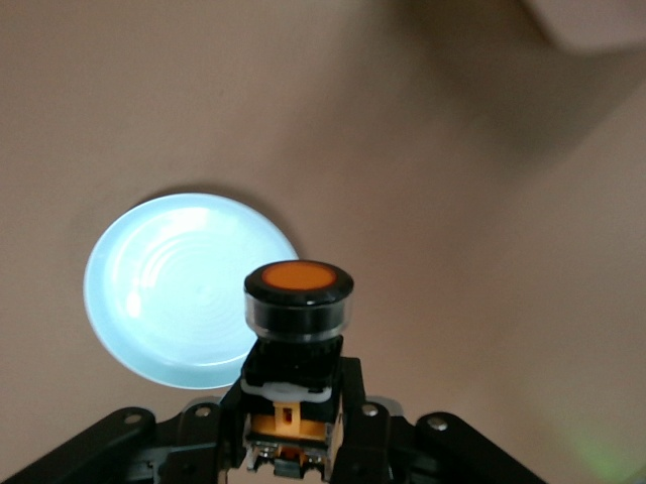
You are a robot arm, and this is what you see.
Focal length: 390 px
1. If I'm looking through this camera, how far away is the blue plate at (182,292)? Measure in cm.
35.2 cm
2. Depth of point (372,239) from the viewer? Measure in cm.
36.9 cm
